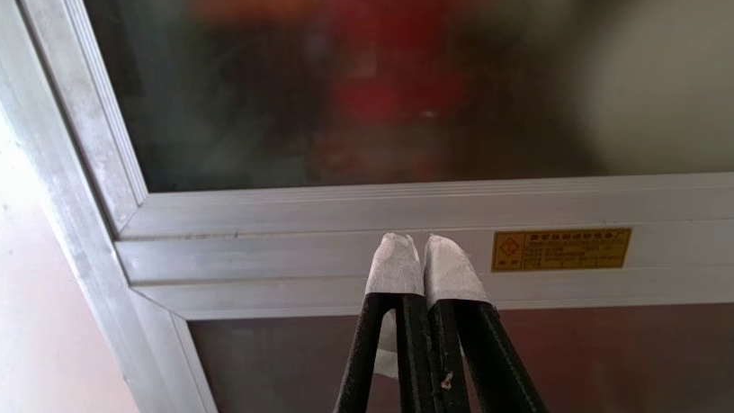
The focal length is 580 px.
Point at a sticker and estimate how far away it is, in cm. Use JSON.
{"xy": [531, 248], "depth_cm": 39.5}
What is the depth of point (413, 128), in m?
0.354
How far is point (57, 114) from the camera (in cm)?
34.1
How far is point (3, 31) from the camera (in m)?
0.310
